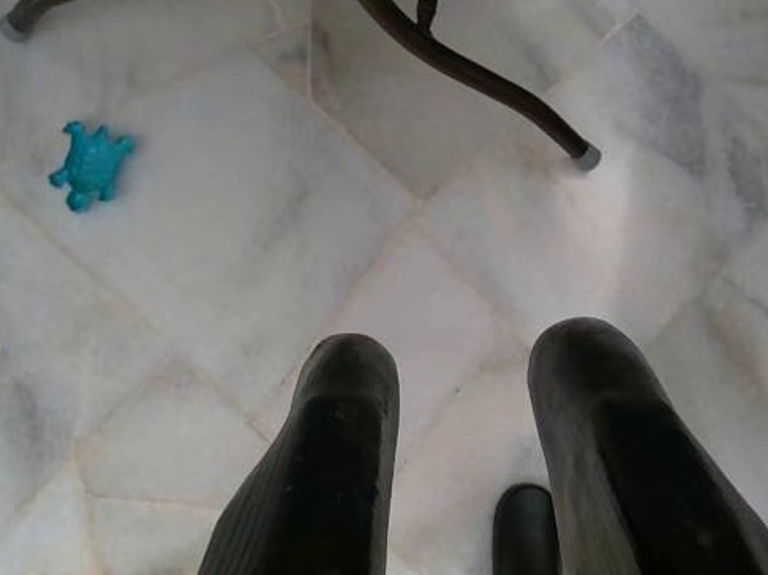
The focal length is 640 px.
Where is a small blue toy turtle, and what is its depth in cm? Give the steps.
Pixel: (90, 165)
Edges: (70, 210), (104, 125)
Size in pixels = √((104 − 70)² + (210 − 125)²) = 92 px
Actual size ≈ 9.7 cm
Depth = focal length × actual size ÷ size in pixels = 640 × 9.7 ÷ 92 = 67.5 cm
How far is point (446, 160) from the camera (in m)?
0.695
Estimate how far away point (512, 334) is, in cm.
67.7
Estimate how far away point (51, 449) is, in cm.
64.1
